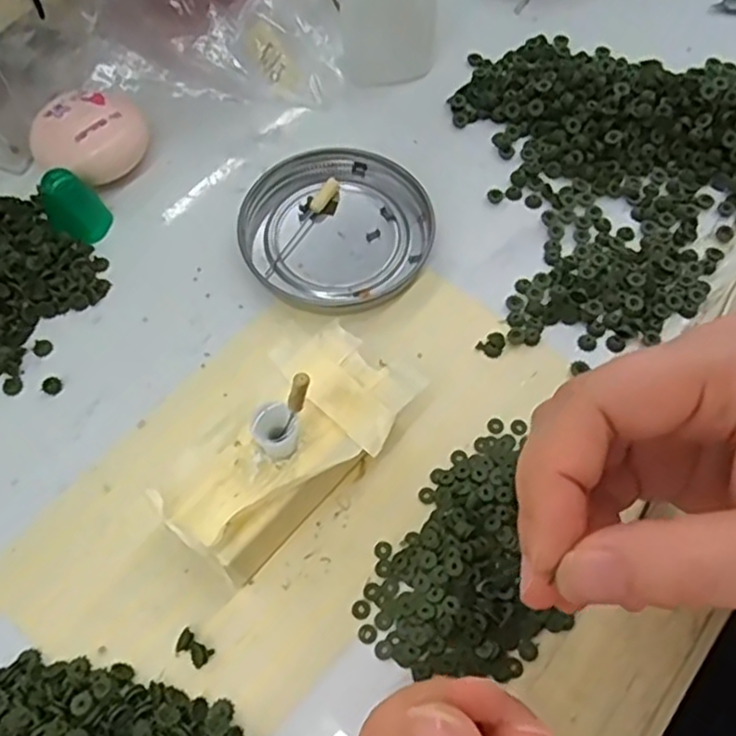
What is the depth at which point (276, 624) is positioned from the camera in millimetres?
225

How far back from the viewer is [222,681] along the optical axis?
0.709 ft

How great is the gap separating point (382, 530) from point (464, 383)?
6.4 centimetres

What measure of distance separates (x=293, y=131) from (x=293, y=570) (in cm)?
20.1

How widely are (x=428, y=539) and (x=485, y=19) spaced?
26.5 centimetres

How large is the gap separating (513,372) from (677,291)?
7.6cm

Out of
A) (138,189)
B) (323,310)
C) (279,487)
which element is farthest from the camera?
(138,189)

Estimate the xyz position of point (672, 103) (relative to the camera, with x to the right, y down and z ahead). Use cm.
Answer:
(13.4, -11.6, 30.3)

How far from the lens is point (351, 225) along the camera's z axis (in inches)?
11.63

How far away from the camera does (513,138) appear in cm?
31.5

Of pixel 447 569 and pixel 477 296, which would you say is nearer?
pixel 447 569

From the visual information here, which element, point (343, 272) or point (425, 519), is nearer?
point (425, 519)

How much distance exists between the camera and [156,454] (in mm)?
250

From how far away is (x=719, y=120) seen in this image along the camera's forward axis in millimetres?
299

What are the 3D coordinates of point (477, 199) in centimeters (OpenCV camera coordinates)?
(4.7, -7.3, 29.9)

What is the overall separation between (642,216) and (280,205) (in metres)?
0.155

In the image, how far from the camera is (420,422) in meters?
0.254

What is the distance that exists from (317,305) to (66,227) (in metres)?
0.110

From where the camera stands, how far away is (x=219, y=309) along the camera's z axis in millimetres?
278

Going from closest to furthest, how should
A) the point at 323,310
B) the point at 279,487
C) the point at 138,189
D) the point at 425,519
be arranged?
the point at 279,487
the point at 425,519
the point at 323,310
the point at 138,189

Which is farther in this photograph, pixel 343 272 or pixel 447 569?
pixel 343 272

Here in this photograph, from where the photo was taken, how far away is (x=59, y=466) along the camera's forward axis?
0.250m

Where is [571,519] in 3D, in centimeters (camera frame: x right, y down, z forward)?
(4.7, 3.5, 15.9)
